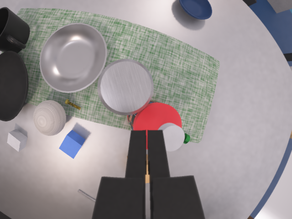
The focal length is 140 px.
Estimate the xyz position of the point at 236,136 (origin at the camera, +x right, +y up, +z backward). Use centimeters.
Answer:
(29.4, -8.9, -36.6)

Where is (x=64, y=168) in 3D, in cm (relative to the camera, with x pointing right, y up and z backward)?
(-19.0, -13.7, -25.8)

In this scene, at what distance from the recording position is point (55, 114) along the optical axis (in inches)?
7.56

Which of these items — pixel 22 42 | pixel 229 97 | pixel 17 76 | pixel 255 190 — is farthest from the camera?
pixel 255 190

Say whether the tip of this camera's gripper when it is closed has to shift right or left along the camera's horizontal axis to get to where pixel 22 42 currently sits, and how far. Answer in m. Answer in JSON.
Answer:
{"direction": "left", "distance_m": 0.261}

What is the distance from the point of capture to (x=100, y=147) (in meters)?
0.27

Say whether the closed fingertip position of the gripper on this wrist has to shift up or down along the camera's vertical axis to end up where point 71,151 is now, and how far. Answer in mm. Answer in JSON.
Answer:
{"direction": "down", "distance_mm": 58}

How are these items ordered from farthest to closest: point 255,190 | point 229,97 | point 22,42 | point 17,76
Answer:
point 255,190, point 229,97, point 17,76, point 22,42

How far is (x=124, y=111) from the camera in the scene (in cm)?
15.2

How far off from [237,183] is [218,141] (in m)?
0.28

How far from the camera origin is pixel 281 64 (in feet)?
1.37

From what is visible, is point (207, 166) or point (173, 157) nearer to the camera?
point (173, 157)

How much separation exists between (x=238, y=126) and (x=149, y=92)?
0.36 metres

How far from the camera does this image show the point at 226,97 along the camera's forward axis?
335 mm

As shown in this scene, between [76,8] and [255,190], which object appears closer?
[76,8]

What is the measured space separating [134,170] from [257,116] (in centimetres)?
52.2

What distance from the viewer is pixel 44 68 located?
8.00 inches

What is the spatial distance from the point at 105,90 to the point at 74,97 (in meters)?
0.14

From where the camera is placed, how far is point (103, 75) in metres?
0.14

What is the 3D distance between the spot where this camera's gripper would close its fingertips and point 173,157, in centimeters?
24.1

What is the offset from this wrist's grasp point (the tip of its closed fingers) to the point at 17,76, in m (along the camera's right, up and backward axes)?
(-0.287, 0.097, -0.097)

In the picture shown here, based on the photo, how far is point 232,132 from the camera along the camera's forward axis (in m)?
0.36

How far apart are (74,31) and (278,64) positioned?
31.43 inches

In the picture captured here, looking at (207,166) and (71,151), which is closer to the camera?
(71,151)

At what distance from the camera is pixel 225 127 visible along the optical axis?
34.7 centimetres

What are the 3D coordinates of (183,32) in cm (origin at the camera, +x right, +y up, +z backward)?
(8.9, 18.4, -28.2)

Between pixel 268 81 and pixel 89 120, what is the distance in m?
0.64
